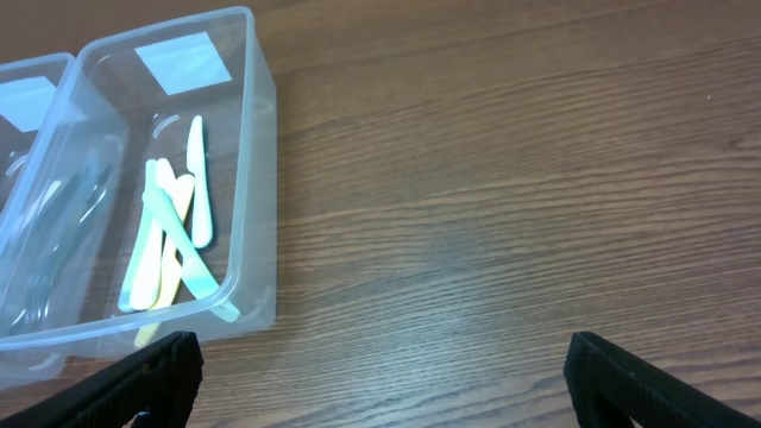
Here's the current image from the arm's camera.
What's the left-right separation from the fingertips to the white plastic utensil at column 196, row 153?
Answer:
left by 201 millimeters
Forward distance along the gripper's pointing direction, fingertips to the white plastic utensil at column 196, row 153?
Answer:
~340 millimeters
